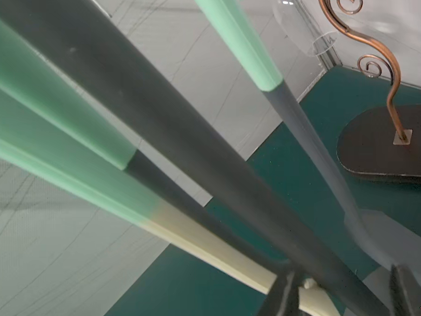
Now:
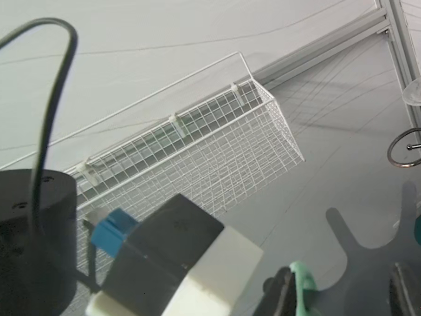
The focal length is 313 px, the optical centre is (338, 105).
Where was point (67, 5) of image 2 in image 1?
out of view
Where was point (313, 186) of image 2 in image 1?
[181, 77]
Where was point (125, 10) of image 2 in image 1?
out of view
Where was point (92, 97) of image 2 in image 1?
out of view
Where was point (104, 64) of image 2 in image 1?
out of view
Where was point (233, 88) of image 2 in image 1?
out of view
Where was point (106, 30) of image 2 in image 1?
out of view
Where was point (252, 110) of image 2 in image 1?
out of view
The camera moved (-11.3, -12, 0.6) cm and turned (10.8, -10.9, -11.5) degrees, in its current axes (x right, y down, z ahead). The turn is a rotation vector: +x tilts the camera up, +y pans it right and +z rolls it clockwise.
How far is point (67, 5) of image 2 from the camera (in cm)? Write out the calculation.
Same point in image 1: out of view, so can't triangulate
Depth ~ 37.3 cm
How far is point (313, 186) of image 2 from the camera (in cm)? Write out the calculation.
Same point in image 1: (181, 77)
Lens distortion: small, but non-square pixels can throw off triangulation
Depth ~ 57.4 cm
